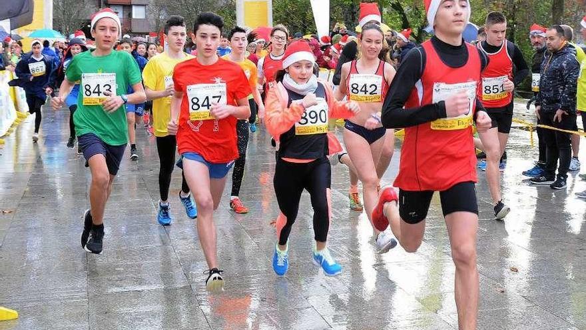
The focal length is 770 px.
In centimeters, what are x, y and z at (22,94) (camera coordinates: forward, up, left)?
(2145, 196, 752)

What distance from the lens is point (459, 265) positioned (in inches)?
164

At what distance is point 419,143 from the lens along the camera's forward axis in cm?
441

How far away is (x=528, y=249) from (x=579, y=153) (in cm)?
677

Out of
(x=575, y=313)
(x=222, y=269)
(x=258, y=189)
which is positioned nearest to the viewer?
(x=575, y=313)

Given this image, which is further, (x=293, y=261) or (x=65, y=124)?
(x=65, y=124)

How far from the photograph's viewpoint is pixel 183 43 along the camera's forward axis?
771 cm

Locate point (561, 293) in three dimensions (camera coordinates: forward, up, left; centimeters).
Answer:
(546, -91, -190)

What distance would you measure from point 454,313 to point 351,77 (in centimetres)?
295

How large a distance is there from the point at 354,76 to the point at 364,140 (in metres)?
0.65

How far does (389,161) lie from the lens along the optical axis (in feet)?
25.2

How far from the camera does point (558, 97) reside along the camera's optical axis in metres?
10.3

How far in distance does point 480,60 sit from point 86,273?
343cm

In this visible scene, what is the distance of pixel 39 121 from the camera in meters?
15.5

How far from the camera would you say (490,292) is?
546 cm

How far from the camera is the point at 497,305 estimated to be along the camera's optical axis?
17.0 feet

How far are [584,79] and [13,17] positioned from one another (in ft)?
24.9

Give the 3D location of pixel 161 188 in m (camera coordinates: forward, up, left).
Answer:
(7.79, -0.23, 1.33)

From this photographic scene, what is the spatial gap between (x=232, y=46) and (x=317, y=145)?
12.3ft

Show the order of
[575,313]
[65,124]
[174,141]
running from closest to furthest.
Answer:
[575,313] → [174,141] → [65,124]

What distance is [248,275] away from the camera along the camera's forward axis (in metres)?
5.98

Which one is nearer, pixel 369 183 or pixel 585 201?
pixel 369 183

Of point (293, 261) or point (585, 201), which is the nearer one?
point (293, 261)
